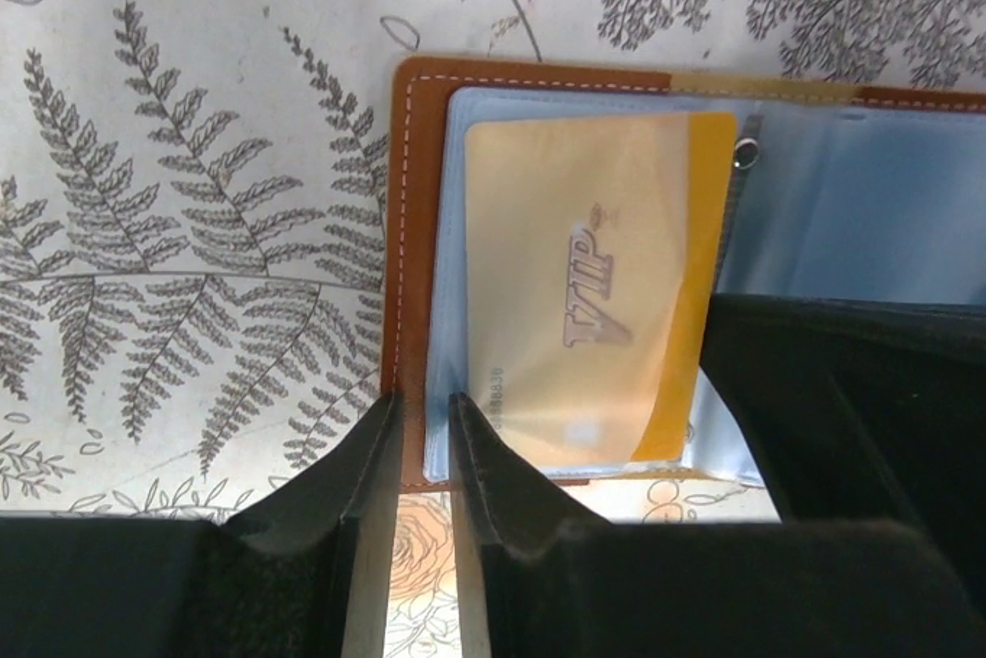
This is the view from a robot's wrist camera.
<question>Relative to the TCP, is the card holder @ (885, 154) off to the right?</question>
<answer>Yes</answer>
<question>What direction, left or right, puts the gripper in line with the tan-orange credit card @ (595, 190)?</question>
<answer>Right</answer>
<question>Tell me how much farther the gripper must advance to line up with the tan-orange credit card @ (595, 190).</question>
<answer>0.9 inches</answer>
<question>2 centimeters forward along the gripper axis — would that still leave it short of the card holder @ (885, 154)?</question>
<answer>Yes</answer>
